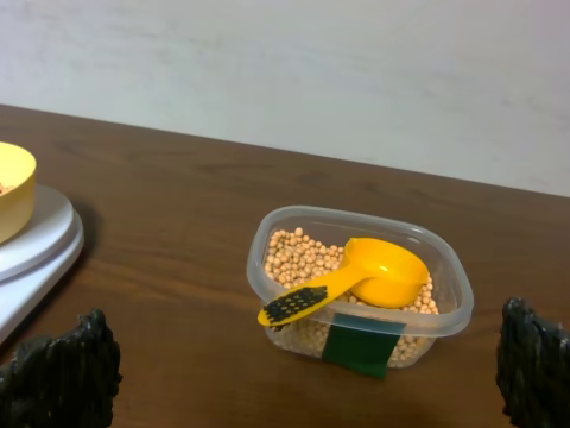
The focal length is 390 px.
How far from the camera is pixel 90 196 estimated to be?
43.8cm

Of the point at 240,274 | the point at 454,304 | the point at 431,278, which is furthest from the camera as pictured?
the point at 240,274

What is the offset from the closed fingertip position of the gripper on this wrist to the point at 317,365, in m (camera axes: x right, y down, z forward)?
(0.021, 0.078, 0.189)

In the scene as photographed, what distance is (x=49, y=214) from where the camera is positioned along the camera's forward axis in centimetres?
33.4

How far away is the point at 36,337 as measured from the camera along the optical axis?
278mm

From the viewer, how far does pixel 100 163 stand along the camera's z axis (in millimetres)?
505

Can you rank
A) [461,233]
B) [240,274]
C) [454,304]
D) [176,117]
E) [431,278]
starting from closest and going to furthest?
[454,304] → [431,278] → [240,274] → [461,233] → [176,117]

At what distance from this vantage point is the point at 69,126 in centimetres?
59.1

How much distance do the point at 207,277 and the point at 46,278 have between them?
0.122m

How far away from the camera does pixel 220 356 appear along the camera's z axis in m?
0.282

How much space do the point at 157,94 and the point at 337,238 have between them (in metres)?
0.402

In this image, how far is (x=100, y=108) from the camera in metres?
0.607

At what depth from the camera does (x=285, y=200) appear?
0.483m

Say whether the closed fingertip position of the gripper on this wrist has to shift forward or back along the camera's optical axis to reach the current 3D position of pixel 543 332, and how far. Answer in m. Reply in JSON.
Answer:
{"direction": "back", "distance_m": 0.020}

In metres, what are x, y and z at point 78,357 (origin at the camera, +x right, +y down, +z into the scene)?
(-0.045, 0.032, 0.087)

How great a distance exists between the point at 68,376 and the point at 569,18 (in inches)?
26.95

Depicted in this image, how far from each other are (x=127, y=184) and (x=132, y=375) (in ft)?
0.866

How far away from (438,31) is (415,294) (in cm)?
41.1

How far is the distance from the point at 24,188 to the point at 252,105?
363 mm

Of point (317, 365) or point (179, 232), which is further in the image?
point (179, 232)

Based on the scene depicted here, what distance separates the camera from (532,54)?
0.533m

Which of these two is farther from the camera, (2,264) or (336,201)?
(336,201)

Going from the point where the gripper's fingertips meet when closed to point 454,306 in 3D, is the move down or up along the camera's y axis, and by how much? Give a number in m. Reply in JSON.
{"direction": "down", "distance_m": 0.031}

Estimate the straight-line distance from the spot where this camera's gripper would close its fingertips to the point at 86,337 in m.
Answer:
0.050

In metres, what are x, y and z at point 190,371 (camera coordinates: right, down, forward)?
(-0.065, 0.109, 0.268)

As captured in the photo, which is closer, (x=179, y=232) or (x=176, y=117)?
(x=179, y=232)

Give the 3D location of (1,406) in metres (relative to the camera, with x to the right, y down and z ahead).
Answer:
(-0.048, 0.033, 0.067)
